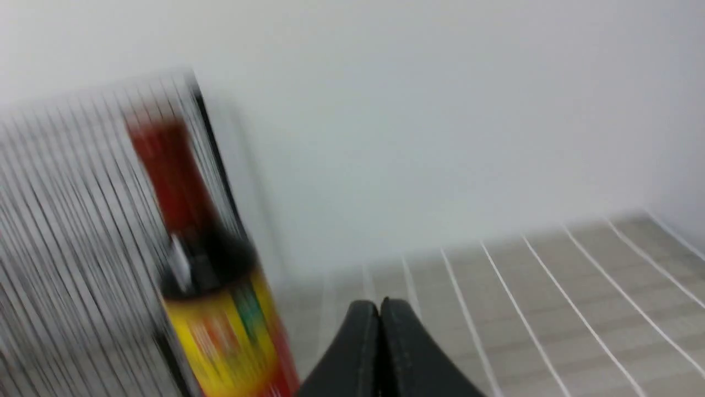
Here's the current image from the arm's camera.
Q1. the depth at the spot at column 69, row 60, in mm?
A1. Looks like 524 mm.

Q2. Find the distance between the spot at column 23, row 302 and the camera. Give it in mm.
A2. Approximately 556 mm.

Q3. How far do you reckon the spot at column 540, row 73 is from the spot at column 23, row 302, in mm?
A3. Somewhere around 619 mm.

Q4. Estimate the distance from the camera to the spot at column 215, row 106. Give it in mm.
A4. Looks like 546 mm.

Q5. How far back from the lens is the spot at column 587, row 210, in mm?
A5. It's 587 mm away.

Q6. What's the distance from my viewpoint to the spot at column 498, row 247, in mm?
A6. It's 546 mm away.

Q7. The spot at column 126, row 28 — depth, in mm?
A7. Looks like 512 mm.

